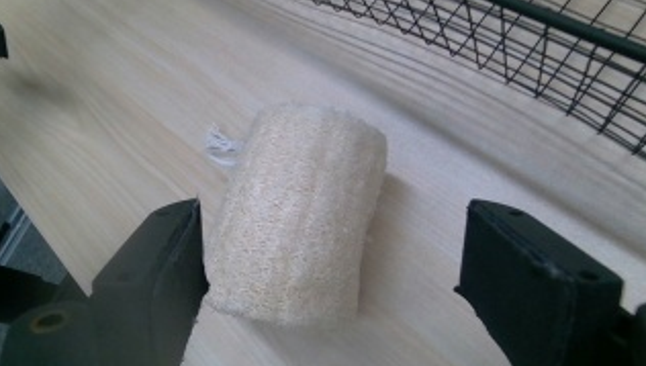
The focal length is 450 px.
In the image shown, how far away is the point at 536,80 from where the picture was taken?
7.55 inches

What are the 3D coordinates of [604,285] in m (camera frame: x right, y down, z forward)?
(0.042, 0.015, 0.068)

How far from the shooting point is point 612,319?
0.070 meters

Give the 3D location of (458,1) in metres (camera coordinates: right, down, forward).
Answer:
(0.062, -0.083, 0.212)

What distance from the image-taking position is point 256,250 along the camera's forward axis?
0.147 m

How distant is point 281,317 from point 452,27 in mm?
152

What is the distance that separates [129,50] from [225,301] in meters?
0.216

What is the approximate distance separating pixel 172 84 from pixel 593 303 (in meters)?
0.251

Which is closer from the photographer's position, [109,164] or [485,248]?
[485,248]

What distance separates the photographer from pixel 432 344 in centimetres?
17.9

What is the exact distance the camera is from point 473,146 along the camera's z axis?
0.195 m

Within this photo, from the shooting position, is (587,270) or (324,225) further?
(324,225)

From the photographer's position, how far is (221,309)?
0.147 meters

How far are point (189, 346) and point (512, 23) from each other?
0.212 metres

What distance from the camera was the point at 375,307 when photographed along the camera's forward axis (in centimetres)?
19.1

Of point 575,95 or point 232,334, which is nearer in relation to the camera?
point 575,95

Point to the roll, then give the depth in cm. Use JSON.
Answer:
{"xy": [301, 211], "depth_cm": 15.1}

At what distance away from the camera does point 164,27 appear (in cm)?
28.3
